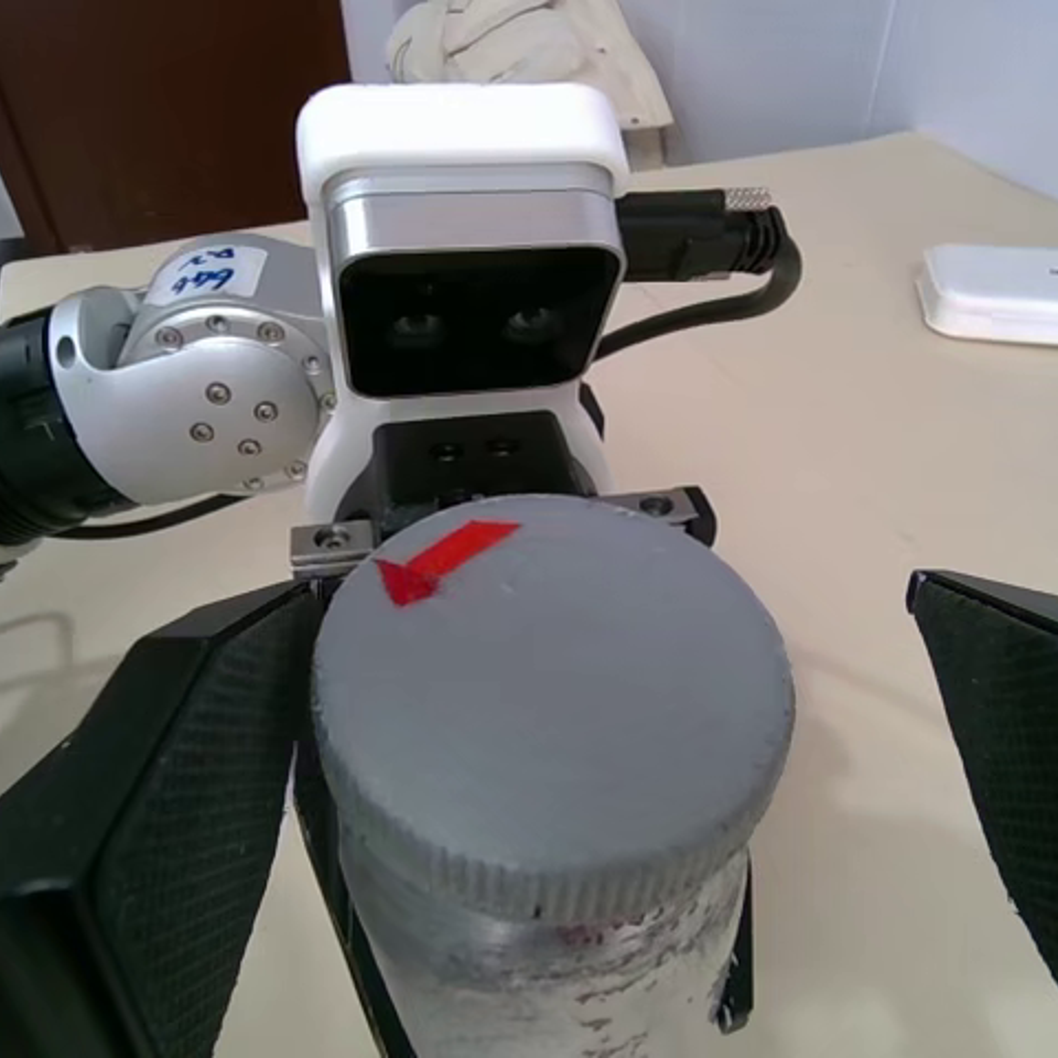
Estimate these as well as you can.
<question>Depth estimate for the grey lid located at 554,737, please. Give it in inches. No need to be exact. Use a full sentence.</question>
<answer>In camera coordinates, the grey lid located at 554,737 has a depth of 3 inches.</answer>
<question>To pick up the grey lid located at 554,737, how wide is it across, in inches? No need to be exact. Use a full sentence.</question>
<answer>The estimated width of the grey lid located at 554,737 is 2 inches.</answer>
